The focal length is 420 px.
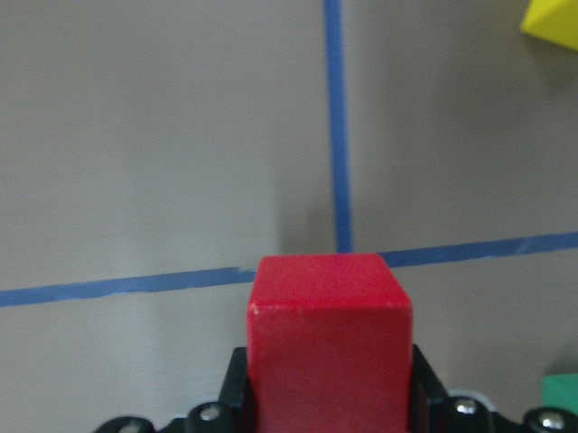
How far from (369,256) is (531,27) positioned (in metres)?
0.171

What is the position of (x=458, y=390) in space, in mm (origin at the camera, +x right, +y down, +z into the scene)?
(106, 110, 267)

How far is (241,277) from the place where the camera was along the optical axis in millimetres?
265

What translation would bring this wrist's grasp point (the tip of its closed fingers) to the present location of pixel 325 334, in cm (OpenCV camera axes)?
(-0.2, -2.2, -3.4)

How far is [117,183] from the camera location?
26.0cm

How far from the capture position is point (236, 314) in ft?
0.876

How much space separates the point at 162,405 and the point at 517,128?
0.934 feet

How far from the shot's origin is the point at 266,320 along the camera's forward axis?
0.127 meters

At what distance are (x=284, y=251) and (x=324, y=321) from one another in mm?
139

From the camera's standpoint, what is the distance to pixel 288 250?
264mm

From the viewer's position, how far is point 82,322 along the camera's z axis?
0.875 feet

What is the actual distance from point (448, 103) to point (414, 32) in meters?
0.046

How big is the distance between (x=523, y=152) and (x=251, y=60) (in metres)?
0.176

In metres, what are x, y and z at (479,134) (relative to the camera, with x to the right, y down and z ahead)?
(0.115, -0.051, 0.256)

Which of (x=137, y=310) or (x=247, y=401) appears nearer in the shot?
(x=247, y=401)

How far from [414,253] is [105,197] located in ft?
0.646

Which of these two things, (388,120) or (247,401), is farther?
(388,120)

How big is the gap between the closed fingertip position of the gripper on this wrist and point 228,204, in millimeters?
131

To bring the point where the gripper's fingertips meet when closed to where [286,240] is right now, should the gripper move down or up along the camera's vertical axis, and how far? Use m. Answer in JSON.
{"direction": "up", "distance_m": 0.043}

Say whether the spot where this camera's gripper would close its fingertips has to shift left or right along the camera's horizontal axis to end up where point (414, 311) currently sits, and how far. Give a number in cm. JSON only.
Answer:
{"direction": "right", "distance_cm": 6.6}

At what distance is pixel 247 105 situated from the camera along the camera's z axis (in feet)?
0.839

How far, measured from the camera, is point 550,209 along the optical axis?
0.263 metres

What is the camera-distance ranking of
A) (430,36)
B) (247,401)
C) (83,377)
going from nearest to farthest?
(247,401), (430,36), (83,377)

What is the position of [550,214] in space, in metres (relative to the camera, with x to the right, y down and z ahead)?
(0.163, -0.002, 0.263)

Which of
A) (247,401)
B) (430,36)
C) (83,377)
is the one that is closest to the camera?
(247,401)

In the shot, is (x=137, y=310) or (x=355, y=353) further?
(x=137, y=310)

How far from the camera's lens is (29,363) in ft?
0.882
